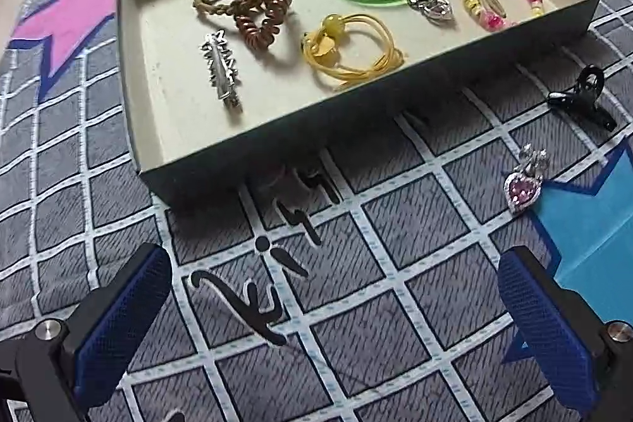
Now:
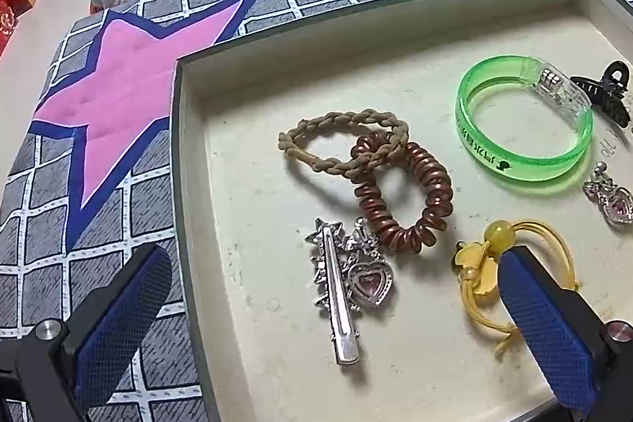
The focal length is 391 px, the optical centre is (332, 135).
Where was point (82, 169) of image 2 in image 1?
[50, 57]
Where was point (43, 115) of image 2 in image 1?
[18, 35]
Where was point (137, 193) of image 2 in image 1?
[91, 57]
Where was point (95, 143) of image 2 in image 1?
[60, 40]
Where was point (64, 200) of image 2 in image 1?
[36, 78]
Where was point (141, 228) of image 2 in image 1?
[94, 73]
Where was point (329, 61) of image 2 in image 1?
out of view
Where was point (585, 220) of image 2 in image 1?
[412, 21]
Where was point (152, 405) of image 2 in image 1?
[91, 180]
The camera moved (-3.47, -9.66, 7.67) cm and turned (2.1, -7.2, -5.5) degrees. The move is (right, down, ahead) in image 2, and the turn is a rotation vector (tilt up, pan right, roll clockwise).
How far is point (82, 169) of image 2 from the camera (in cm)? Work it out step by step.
In image 1: (50, 57)
Lens distortion: too large to triangulate
Depth by eye ≈ 20.7 cm
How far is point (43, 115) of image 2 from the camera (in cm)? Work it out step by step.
In image 1: (18, 35)
Lens distortion: too large to triangulate
Depth by eye ≈ 24.0 cm
